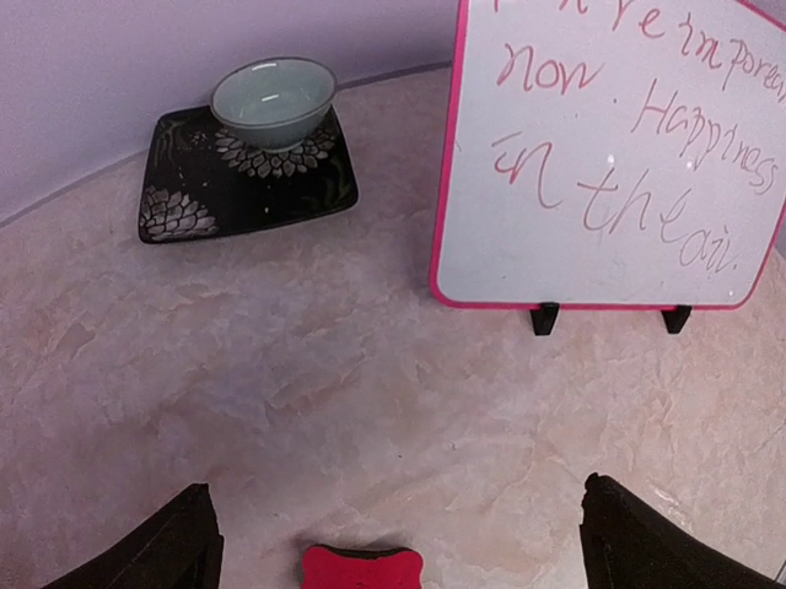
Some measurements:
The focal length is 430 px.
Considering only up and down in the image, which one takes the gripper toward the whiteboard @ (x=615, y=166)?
up
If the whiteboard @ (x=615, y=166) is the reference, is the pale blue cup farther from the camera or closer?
farther
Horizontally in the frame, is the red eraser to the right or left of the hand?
left
